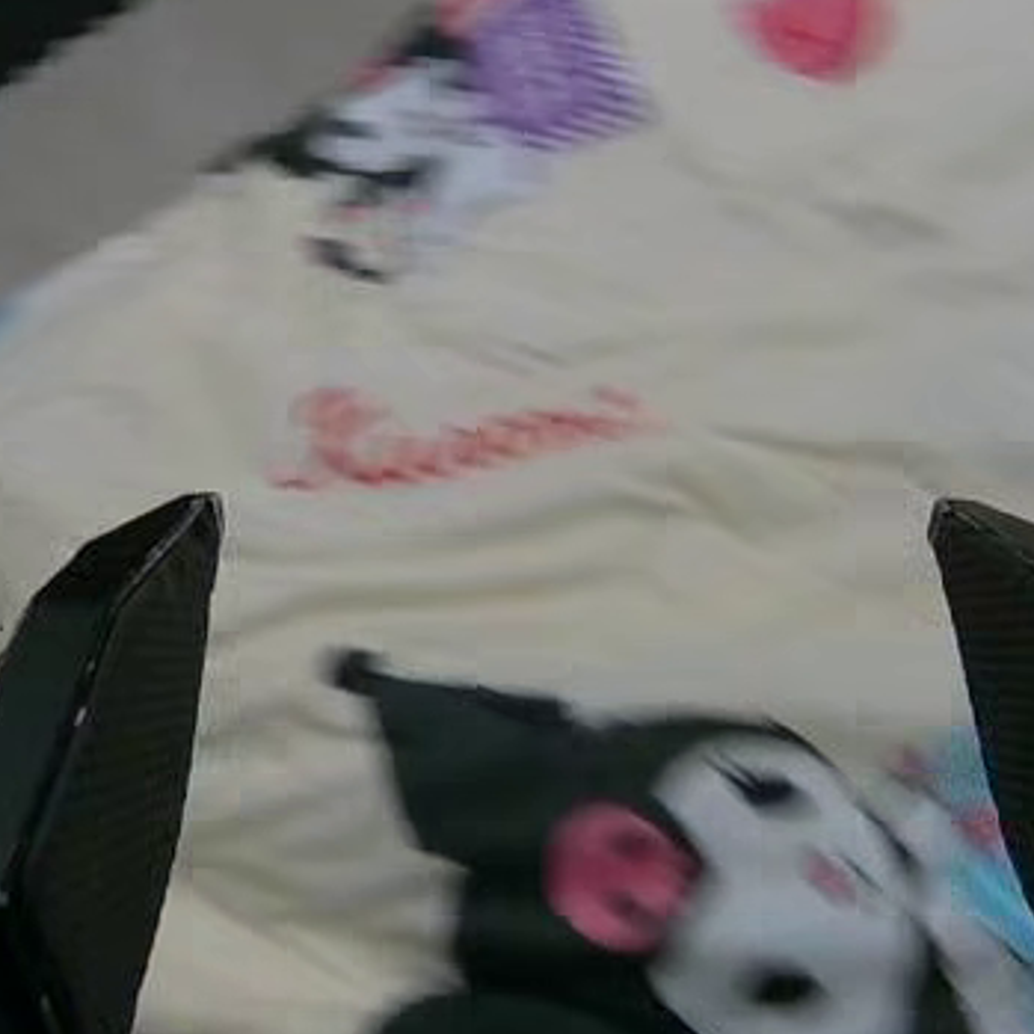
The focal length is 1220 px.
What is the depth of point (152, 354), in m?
0.526
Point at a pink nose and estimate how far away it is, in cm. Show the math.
Position in the image: (617, 875)
Edge pixels: (553, 838), (673, 915)
Span in pixels = √((673 - 553)² + (915 - 838)²) = 143 px
Actual span ≈ 4.1 cm
Depth = focal length · actual span / span in pixels = 1220 · 4.1 / 143 = 35.0 cm
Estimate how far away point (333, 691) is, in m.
0.417
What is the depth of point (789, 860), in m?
0.361
